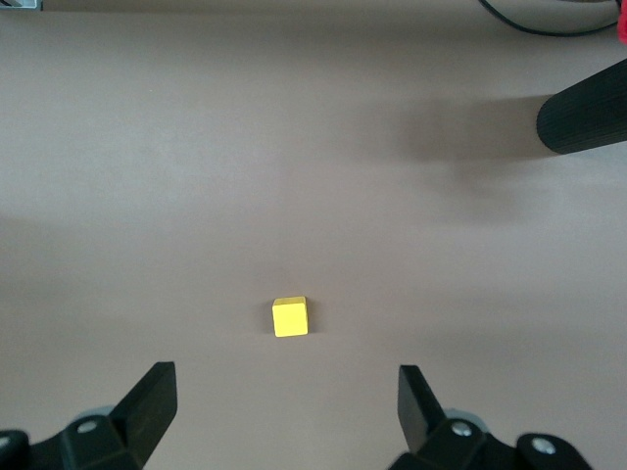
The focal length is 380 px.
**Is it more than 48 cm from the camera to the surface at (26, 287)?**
Yes

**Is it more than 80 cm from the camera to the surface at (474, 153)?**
No

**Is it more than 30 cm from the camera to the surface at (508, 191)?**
Yes

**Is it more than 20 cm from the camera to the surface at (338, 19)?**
Yes

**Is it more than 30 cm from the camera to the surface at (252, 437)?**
Yes

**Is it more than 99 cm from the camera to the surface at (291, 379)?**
No

